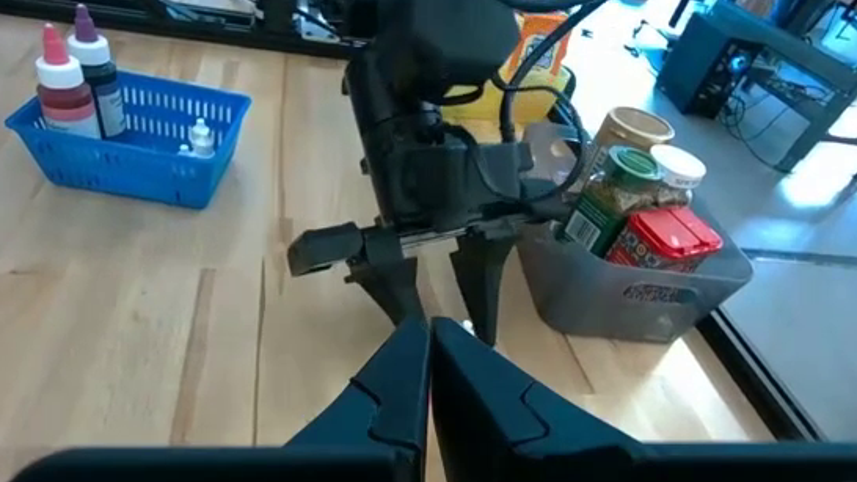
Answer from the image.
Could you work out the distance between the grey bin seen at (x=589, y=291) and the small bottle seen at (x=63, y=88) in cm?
Approx. 39.8 cm
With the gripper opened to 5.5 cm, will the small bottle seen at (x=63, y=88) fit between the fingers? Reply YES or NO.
YES
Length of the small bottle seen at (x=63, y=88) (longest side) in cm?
Approx. 7.4 cm
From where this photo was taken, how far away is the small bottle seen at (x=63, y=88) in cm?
Approx. 35.8 cm
